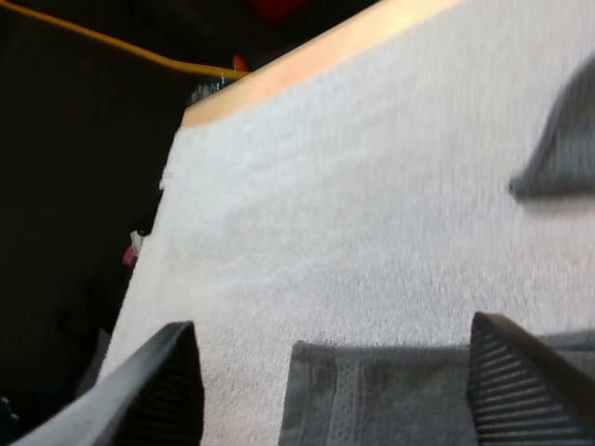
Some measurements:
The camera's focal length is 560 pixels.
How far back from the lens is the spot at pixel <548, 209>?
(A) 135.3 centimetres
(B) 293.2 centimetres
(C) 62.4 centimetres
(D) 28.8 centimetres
D

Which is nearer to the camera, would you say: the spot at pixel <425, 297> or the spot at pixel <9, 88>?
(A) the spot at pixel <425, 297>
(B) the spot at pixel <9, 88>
A

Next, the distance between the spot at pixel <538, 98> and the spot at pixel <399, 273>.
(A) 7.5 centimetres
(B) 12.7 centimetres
B

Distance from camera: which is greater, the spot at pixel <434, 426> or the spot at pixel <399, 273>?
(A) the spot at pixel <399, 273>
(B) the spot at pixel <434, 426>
A

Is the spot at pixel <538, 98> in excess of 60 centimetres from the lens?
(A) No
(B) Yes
A

